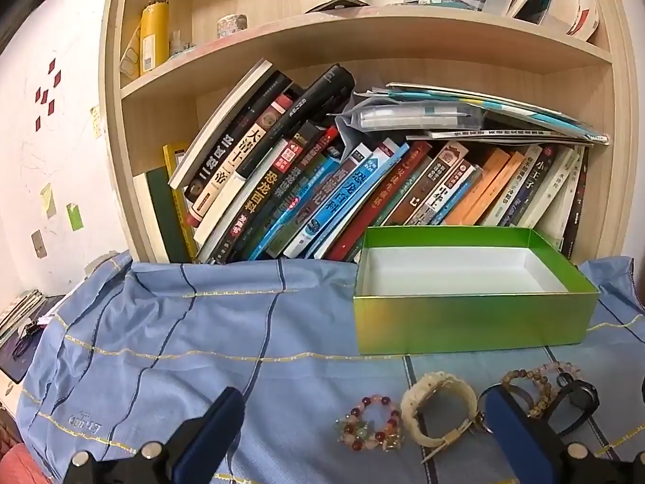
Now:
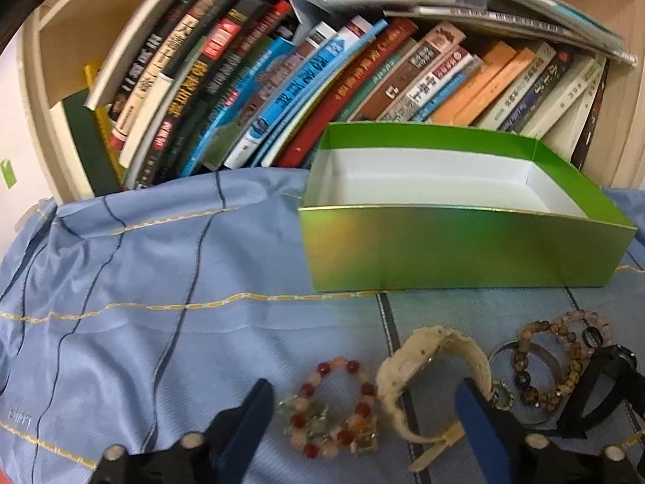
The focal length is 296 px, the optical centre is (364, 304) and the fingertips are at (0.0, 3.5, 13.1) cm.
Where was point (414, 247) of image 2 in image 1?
[427, 324]
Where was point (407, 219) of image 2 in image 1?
[425, 306]
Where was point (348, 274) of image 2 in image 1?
[383, 343]
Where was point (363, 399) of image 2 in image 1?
[392, 417]
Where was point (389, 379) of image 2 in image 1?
[408, 402]
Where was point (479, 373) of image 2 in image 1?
[470, 404]
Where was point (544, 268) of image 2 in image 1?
[529, 333]
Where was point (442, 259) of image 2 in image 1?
[447, 332]
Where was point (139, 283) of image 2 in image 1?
[216, 339]
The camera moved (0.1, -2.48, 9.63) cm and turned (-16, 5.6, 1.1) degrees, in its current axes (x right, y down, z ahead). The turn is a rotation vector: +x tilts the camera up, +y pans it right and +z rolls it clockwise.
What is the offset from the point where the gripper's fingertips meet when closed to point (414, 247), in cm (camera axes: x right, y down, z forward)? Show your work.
In image 1: (427, 324)
Lens distortion: small
Without the rotation = (427, 324) rotated by (16, -5.6, -1.1) degrees = (398, 240)
Parallax in x = 398 - 414 = -16 px
Pixels from centre = 398 - 364 = 34 px
Depth = (focal length * move right - pixels from centre * move ahead) / parallax = (296 * 0.1 - 34 * 9.63) / (-16) = (29.6 - 327.42) / (-16) = -297.82 / (-16) = 18.6 cm
Right of the camera = (x - centre x) * depth / focal length = (414 - 364) * 18.6 / 296 = 3.1 cm
Down from the camera = (y - centre y) * depth / focal length = (247 - 304) * 18.6 / 296 = -3.6 cm
Offset = (right, down, depth) - fingertips = (3.1, -3.6, 18.6) - (0.0, 3.5, 13.1) = (3.1, -7.1, 5.5) cm
Between the fingers? no
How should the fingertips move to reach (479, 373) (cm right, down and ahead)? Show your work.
In image 1: (470, 404)
Lens distortion: too large to triangulate
Depth by eye ~ 15.6 cm
Right of the camera ~ 6.6 cm
Down from the camera ~ 3.9 cm
Offset = (right, down, depth) - fingertips = (6.6, 3.9, 15.6) - (0.0, 3.5, 13.1) = (6.6, 0.4, 2.5) cm
Between the fingers? no
